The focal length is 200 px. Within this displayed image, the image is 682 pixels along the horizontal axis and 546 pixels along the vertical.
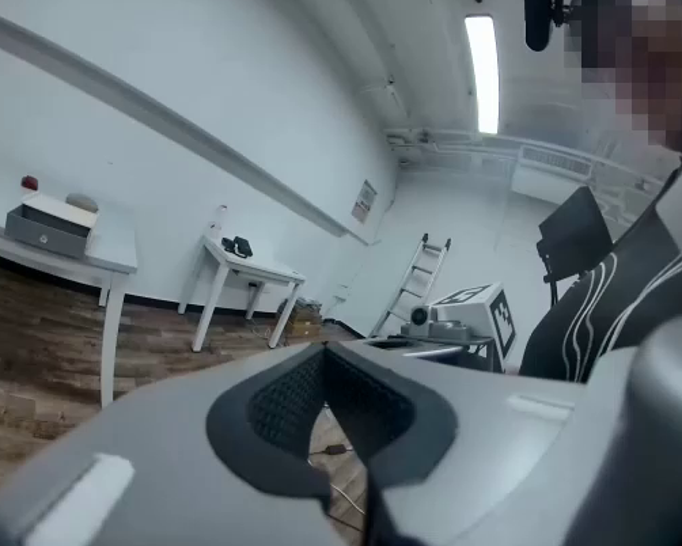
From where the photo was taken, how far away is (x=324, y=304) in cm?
315.4

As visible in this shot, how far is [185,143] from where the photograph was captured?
3.552 ft

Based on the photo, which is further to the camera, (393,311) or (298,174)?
(393,311)

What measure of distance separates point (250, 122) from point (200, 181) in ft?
2.021

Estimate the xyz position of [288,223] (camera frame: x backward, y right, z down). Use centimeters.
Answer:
(-210.9, -56.3, -52.9)

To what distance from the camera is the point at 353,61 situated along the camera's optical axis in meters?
1.575

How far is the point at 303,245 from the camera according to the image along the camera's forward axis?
239.8 centimetres

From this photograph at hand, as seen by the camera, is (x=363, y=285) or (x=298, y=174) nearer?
(x=298, y=174)

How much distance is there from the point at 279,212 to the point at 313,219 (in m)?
0.496

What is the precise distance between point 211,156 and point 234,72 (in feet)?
2.265

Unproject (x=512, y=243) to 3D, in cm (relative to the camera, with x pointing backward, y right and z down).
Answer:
(-235.3, 236.2, -33.7)

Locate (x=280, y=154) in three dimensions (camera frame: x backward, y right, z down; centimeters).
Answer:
(-158.4, -53.5, -105.0)

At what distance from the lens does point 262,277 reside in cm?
150.9

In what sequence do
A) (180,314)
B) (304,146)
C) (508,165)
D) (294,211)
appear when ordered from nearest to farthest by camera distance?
(180,314) < (304,146) < (294,211) < (508,165)

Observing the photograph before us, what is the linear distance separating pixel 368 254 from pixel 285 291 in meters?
1.552

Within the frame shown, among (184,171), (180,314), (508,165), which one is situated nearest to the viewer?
(184,171)

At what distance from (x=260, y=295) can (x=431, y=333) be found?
7.215 feet

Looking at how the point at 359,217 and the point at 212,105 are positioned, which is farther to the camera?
the point at 359,217

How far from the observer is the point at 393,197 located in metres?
3.393

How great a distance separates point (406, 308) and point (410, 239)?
1060mm

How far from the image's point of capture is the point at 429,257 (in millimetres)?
2904

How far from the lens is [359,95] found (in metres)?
1.969

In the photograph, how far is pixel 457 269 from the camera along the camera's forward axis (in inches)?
105.58
